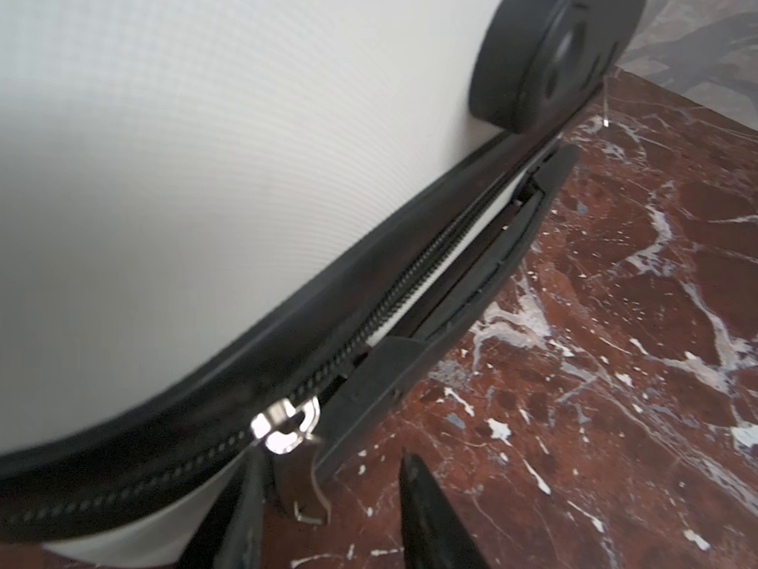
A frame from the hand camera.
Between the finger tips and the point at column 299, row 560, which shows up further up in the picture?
The finger tips.
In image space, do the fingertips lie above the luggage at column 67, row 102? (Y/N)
N.
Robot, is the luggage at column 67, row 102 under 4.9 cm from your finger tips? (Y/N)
N.
